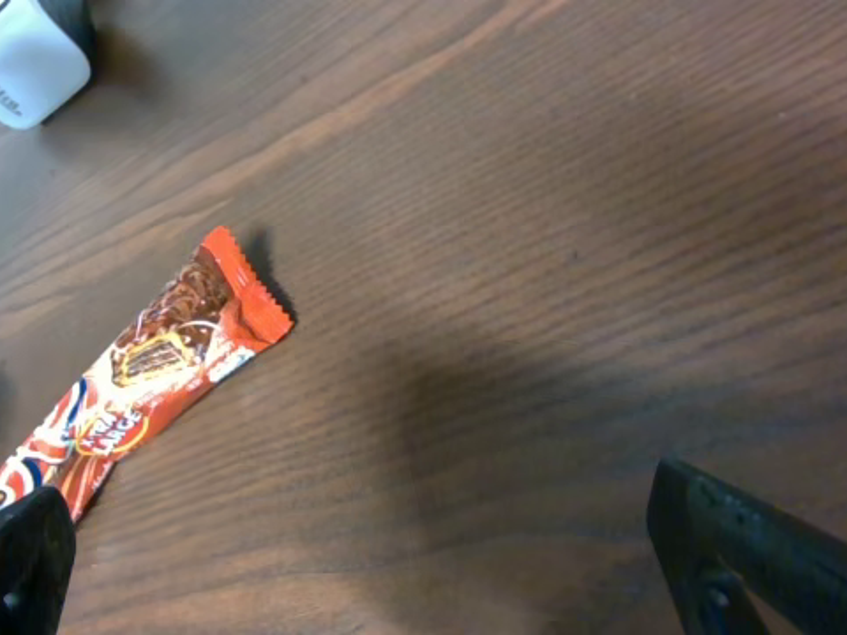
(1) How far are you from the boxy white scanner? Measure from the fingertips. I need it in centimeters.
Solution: 41.2 cm
